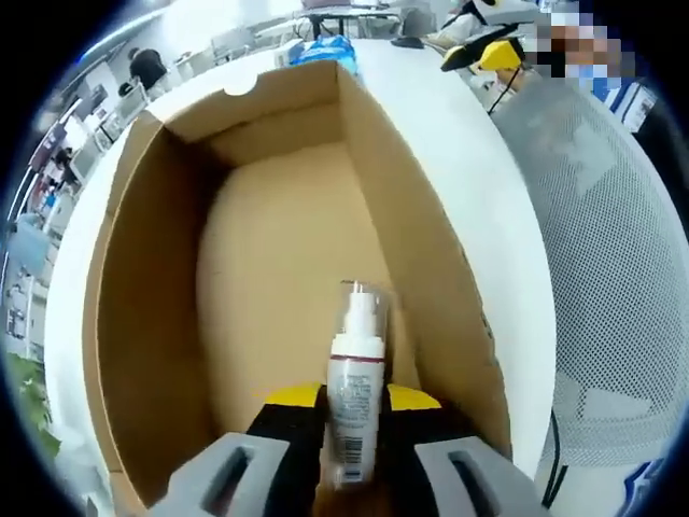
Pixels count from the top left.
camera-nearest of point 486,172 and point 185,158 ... Point 185,158
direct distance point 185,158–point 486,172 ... 28 cm
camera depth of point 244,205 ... 17 cm
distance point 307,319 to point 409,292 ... 6 cm
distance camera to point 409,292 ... 12 cm
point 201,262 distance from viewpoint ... 15 cm
